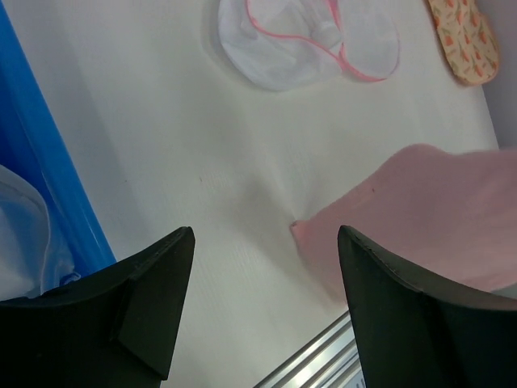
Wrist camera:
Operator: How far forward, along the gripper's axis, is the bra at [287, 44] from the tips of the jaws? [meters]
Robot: Roughly 0.341 meters ahead of the tips.
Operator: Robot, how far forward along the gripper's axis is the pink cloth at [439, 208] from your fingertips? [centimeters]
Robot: 9.6 centimeters more.
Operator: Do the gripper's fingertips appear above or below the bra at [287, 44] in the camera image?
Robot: The gripper's fingertips appear below the bra at [287, 44] in the camera image.
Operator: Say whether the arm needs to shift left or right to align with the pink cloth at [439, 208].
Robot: Right.
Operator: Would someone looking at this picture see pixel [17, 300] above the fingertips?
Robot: No.
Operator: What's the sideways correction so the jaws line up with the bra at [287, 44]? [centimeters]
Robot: Maybe 2.9 centimeters to the right.
